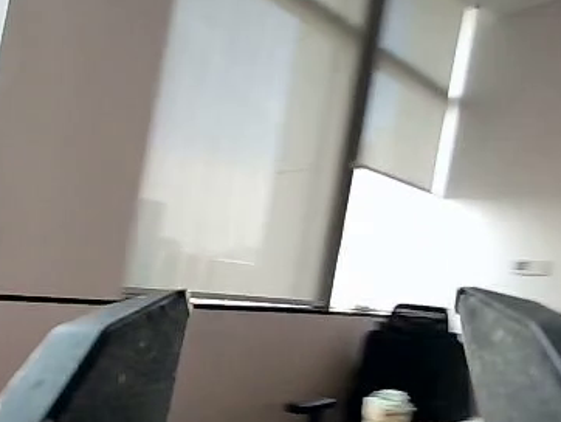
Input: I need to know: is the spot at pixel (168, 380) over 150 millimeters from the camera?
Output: No.
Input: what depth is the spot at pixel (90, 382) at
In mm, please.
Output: 68
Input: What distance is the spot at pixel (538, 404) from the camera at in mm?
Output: 61
